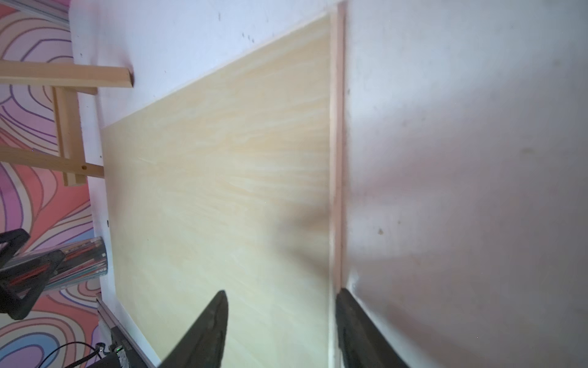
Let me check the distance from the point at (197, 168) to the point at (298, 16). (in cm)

about 12.4 centimetres

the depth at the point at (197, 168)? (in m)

about 0.172 metres

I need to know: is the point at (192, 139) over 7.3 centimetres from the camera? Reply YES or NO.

YES

